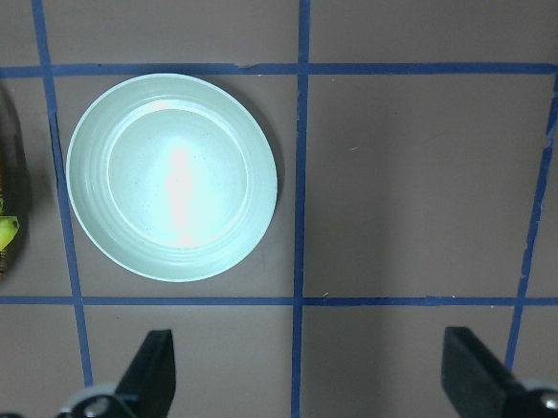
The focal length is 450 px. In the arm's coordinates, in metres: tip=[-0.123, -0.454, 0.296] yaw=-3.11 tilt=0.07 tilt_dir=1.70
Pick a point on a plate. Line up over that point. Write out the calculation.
Plate: at (170, 171)
Going straight down, the gripper lands at: (291, 184)
Offset right in the image ≈ -0.118 m
Offset up in the image ≈ 0.017 m
Image right, in the arm's axes = (cos(yaw), sin(yaw)) = (cos(-3.11), sin(-3.11)) = (-1.000, -0.032)
Image up, in the arm's axes = (-sin(yaw), cos(yaw)) = (0.032, -1.000)
Move = offset right * image right + offset up * image up = -0.118 * (-1.000, -0.032) + 0.017 * (0.032, -1.000) = (0.119, -0.013) m
New position = tip + move = (-0.123, -0.454) + (0.119, -0.013) = (-0.004, -0.467) m
Length of the move = sqrt(0.119^2 + (-0.013)^2) = 0.120 m
Already lined up (within 0.02 m)? 0.120 >= 0.02, so no
